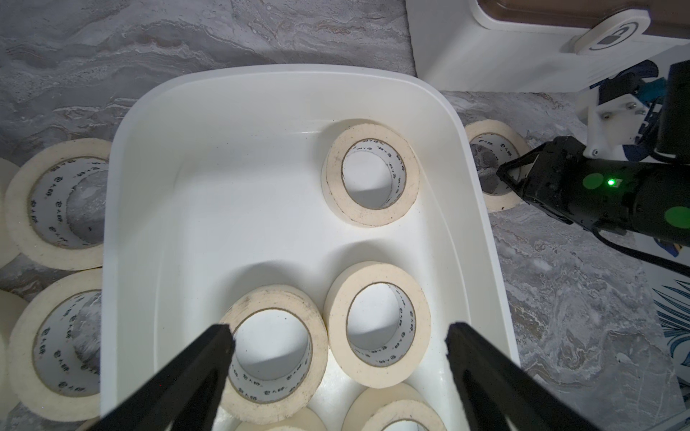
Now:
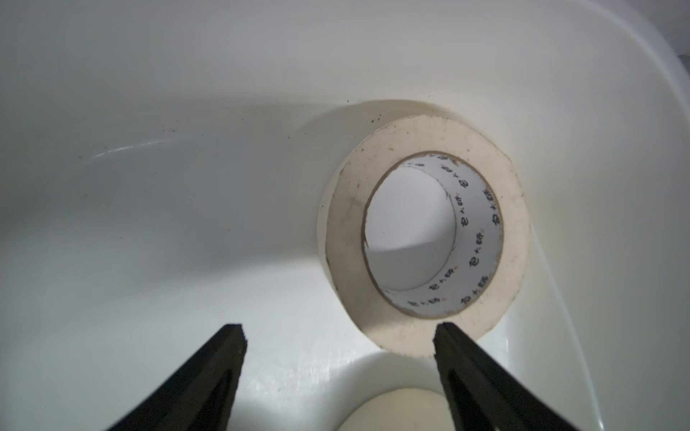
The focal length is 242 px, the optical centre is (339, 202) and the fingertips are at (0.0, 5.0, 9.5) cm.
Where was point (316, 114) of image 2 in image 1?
[319, 127]
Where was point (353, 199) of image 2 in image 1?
[336, 157]
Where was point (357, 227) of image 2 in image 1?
[339, 169]
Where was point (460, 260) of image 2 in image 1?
[392, 193]
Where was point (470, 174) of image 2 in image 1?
[389, 148]
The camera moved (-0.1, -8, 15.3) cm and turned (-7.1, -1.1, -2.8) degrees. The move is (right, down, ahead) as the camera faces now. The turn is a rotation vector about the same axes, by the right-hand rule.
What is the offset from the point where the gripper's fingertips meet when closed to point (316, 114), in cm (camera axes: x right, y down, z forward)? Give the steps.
Same point in image 1: (319, 127)
Lens distortion: small, but non-square pixels can throw off triangulation
Depth by eye ≈ 14.1 cm
Right of the camera ≈ -1.4 cm
Down from the camera ≈ -4.8 cm
From the fingertips = (right, down, depth) − fingertips = (-1.4, -4.8, 14.1) − (0.0, 5.0, 9.5) = (-1.4, -9.8, 4.6) cm
Is that point where the fingertips would close? no
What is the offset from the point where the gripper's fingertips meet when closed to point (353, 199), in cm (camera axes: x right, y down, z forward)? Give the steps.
Same point in image 1: (336, 157)
Lens distortion: small, but non-square pixels can throw off triangulation
Depth by eye ≈ 11.5 cm
Right of the camera = (x − centre x) × depth ÷ focal length = (353 − 339) × 11.5 ÷ 242 = 0.7 cm
Down from the camera = (y − centre y) × depth ÷ focal length = (199 − 202) × 11.5 ÷ 242 = -0.1 cm
From the fingertips = (right, down, depth) − fingertips = (0.7, -0.1, 11.5) − (0.0, 5.0, 9.5) = (0.7, -5.1, 2.0) cm
Is that point where the fingertips would close? no
